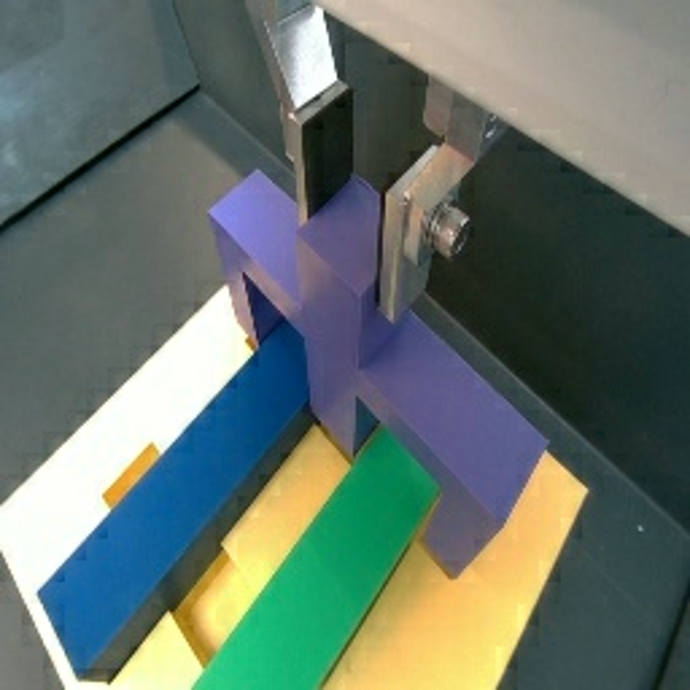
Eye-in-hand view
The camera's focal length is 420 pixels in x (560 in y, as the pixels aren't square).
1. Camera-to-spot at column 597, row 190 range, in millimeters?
230 mm
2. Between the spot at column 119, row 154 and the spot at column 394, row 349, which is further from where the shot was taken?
the spot at column 119, row 154
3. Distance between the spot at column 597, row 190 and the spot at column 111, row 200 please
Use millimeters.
392 mm
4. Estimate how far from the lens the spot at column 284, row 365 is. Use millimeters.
228 mm
